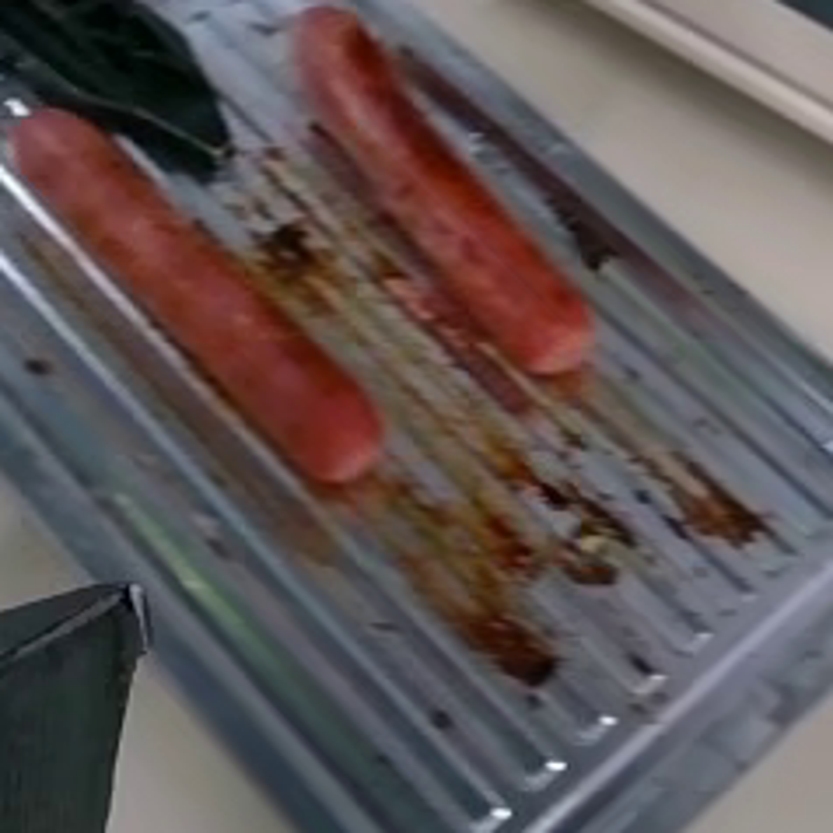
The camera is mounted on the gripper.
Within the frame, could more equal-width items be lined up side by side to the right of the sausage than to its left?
yes
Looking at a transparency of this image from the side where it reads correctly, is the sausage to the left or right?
left
